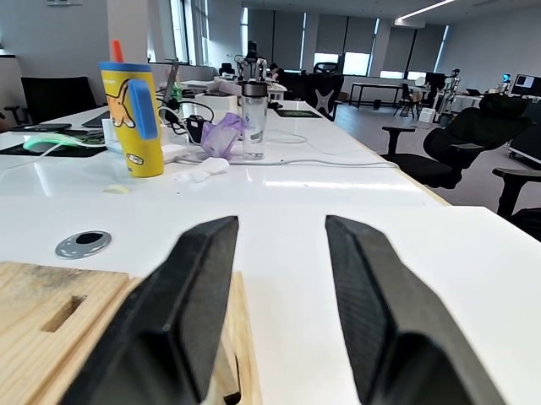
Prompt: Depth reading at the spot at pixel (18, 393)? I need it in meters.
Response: 0.150

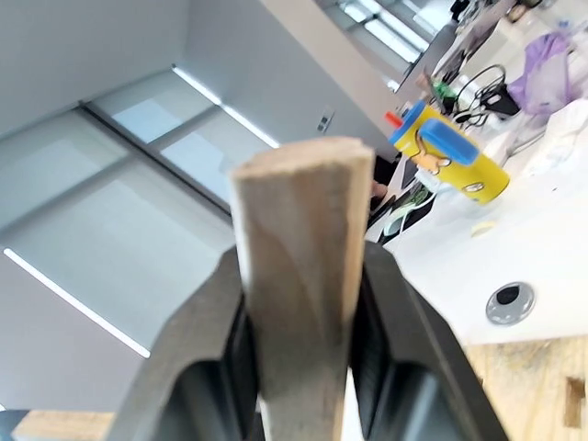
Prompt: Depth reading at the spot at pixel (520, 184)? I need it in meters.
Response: 0.444

